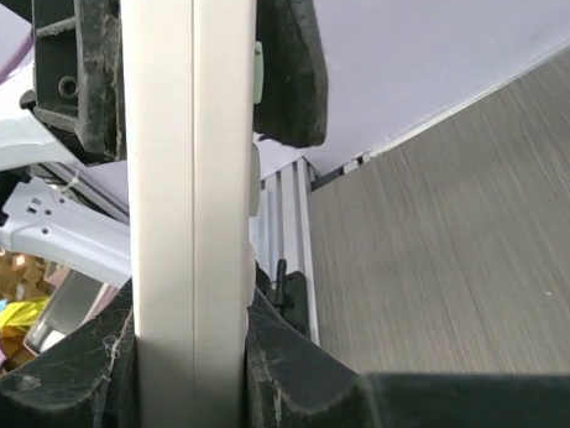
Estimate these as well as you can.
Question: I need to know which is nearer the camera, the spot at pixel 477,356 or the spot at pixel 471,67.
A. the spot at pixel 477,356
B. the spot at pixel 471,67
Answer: A. the spot at pixel 477,356

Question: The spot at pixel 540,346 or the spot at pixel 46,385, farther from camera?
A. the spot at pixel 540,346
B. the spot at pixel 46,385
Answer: A. the spot at pixel 540,346

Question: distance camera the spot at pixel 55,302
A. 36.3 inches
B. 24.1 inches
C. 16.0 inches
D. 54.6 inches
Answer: A. 36.3 inches

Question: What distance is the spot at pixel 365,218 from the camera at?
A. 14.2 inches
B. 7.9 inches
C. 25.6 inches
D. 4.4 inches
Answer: C. 25.6 inches

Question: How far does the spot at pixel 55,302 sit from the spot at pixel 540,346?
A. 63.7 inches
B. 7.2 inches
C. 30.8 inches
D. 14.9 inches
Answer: C. 30.8 inches

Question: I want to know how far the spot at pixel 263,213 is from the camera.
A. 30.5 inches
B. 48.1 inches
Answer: A. 30.5 inches

